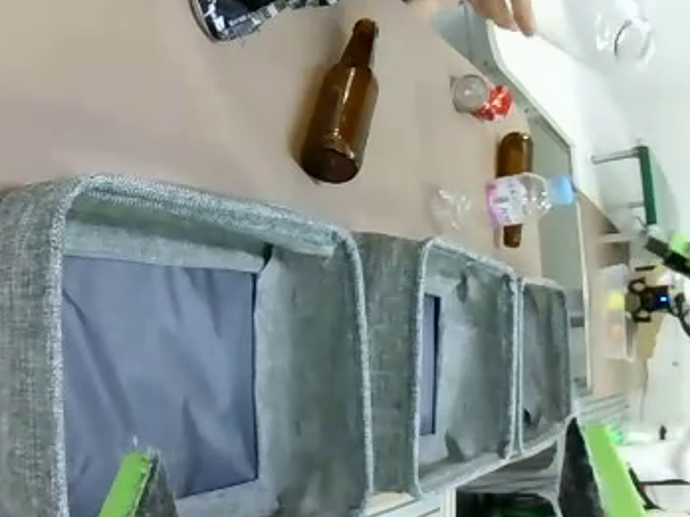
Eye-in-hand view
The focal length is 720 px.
**Question:** Tell me the distance from the viewpoint to the spot at (199, 84).
a) 10.6 inches
b) 14.9 inches
c) 21.1 inches
**Answer:** c

**Question:** In this photo, does the spot at (611, 317) lie less than 170 inches from the point the shot was taken from?
a) No
b) Yes
**Answer:** b

**Question:** Estimate the camera's range to the spot at (24, 52).
a) 28.4 inches
b) 15.7 inches
**Answer:** b

**Question:** What is the depth value of the spot at (20, 131)?
a) 7.8 inches
b) 61.3 inches
c) 15.5 inches
d) 30.8 inches
**Answer:** c

**Question:** Compute the depth of the spot at (468, 329) in camera coordinates.
a) 70.8 inches
b) 15.3 inches
c) 33.0 inches
**Answer:** c

**Question:** How far is the spot at (373, 226) to the spot at (611, 317)?
a) 32.1 inches
b) 61.2 inches
c) 116.6 inches
**Answer:** b

